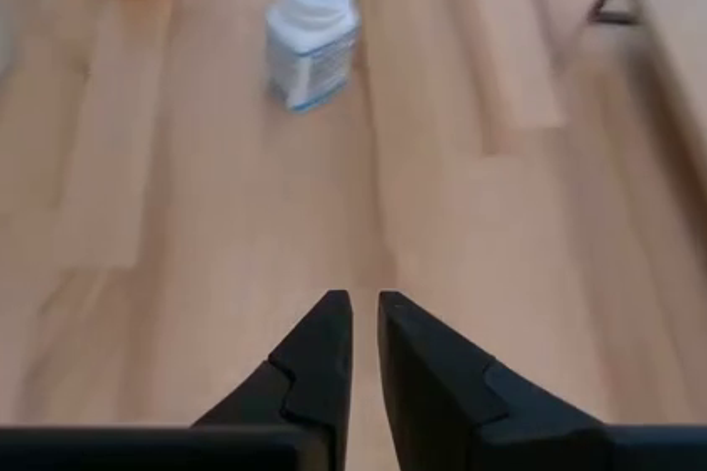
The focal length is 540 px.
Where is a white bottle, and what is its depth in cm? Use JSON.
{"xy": [312, 15], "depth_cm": 28.9}
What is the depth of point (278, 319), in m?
0.287
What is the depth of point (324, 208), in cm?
32.1
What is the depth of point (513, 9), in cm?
42.2
